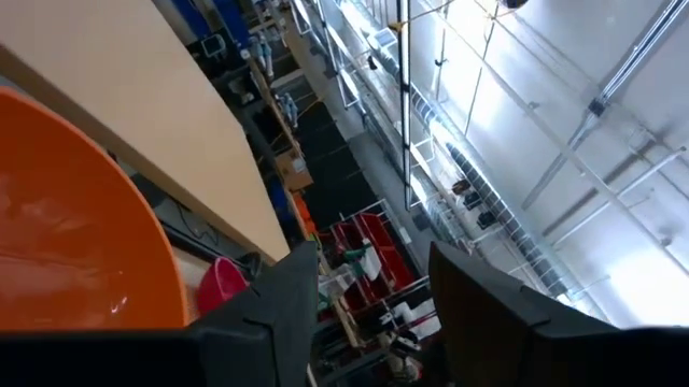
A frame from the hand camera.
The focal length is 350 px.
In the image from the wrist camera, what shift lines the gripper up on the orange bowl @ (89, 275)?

left 0.204 m / down 0.089 m

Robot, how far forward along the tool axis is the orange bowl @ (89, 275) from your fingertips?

0.127 m

